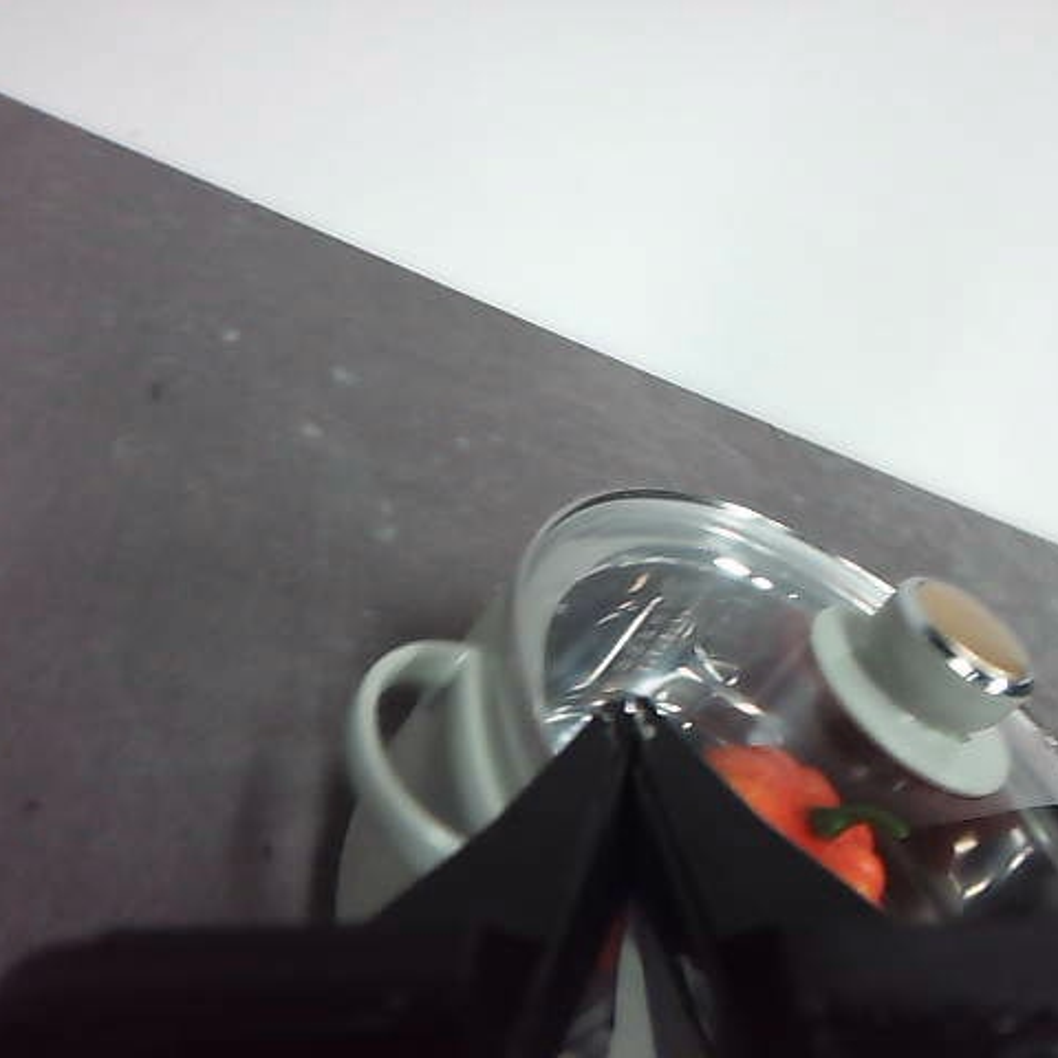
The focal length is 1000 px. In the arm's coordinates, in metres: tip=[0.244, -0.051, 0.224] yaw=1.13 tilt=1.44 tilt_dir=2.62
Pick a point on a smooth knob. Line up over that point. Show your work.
Smooth knob: pixel (931, 664)
Spot straight below the gripper: below the picture
Error right in the picture ≈ 0.109 m
Error up in the picture ≈ 0.114 m
Picture right, in the arm's axes = (cos(yaw), sin(yaw)) = (cos(1.13), sin(1.13)) = (0.427, 0.904)
Picture up, in the arm's axes = (-sin(yaw), cos(yaw)) = (-0.904, 0.427)
Move = error right × picture right + error up × picture up = 0.109 × (0.427, 0.904) + 0.114 × (-0.904, 0.427) = (-0.057, 0.147) m
Goal = tip + move = (0.244, -0.051) + (-0.057, 0.147) = (0.187, 0.096) m
Distance to move = √((-0.057)² + 0.147²) = 0.158 m
Lined up before the move (within 0.02 m)? 0.158 ≥ 0.02, so no
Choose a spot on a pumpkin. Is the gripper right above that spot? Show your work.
Pumpkin: pixel (799, 805)
Spot straight below the gripper: below the picture
Error right in the picture ≈ 0.130 m
Error up in the picture ≈ 0.147 m
Picture right, in the arm's axes = (cos(yaw), sin(yaw)) = (cos(1.13), sin(1.13)) = (0.427, 0.904)
Picture up, in the arm's axes = (-sin(yaw), cos(yaw)) = (-0.904, 0.427)
Move = error right × picture right + error up × picture up = 0.130 × (0.427, 0.904) + 0.147 × (-0.904, 0.427) = (-0.077, 0.180) m
Goal = tip + move = (0.244, -0.051) + (-0.077, 0.180) = (0.167, 0.129) m
Distance to move = √((-0.077)² + 0.180²) = 0.196 m
Lined up (within 0.02 m)? 0.196 ≥ 0.02, so no
